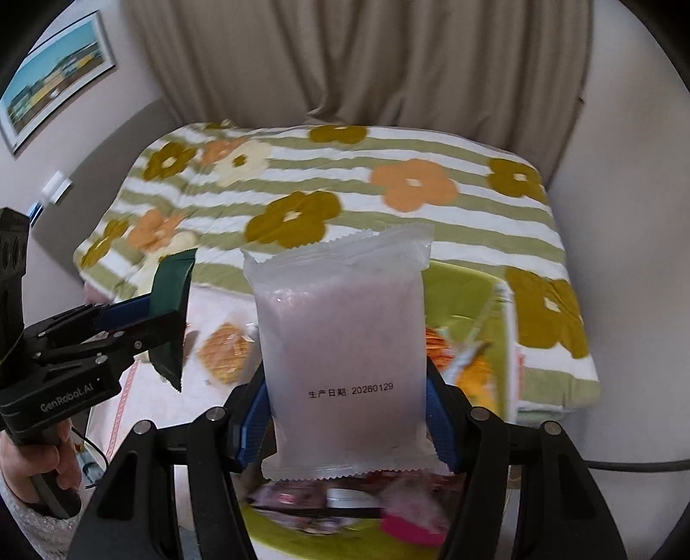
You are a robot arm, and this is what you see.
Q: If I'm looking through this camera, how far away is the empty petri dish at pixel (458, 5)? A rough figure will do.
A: I don't see any empty petri dish in this image.
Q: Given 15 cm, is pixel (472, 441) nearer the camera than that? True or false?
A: true
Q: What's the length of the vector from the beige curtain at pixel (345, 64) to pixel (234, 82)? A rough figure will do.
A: I get 65 cm.
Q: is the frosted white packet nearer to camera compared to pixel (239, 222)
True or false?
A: true
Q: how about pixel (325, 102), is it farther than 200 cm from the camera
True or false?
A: false
